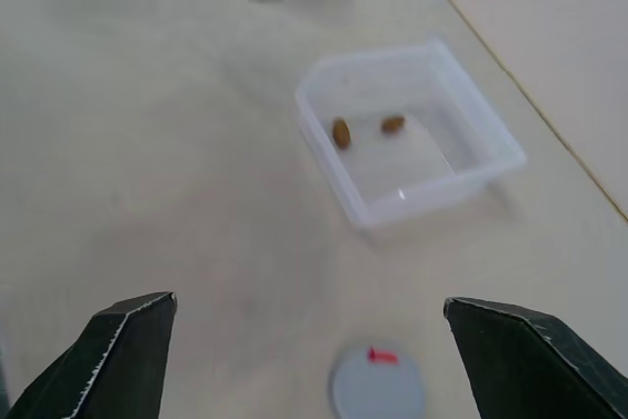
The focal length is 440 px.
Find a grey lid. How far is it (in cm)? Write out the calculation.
Pixel: (376, 382)
Endpoints: (330, 393), (422, 393)
Apparent span = 422 - 330 = 92 px
Real span: about 4.7 cm
Distance from the camera = focal length * real span / apparent span = 440 * 4.7 / 92 = 22.5 cm
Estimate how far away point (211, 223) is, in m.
0.244
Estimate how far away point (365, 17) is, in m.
0.365
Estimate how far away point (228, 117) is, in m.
0.284
